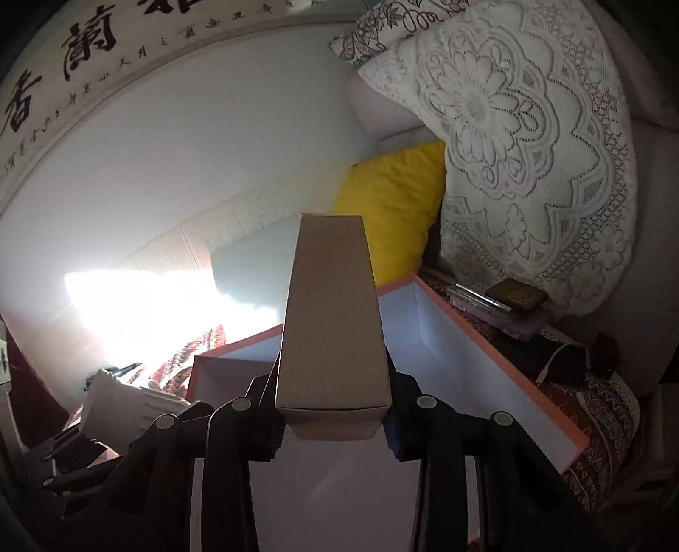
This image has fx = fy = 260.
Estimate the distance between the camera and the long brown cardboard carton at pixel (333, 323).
Looks like 10.0 centimeters.

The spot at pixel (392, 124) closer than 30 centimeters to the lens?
no

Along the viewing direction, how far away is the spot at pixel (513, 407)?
The depth is 16.8 centimeters.

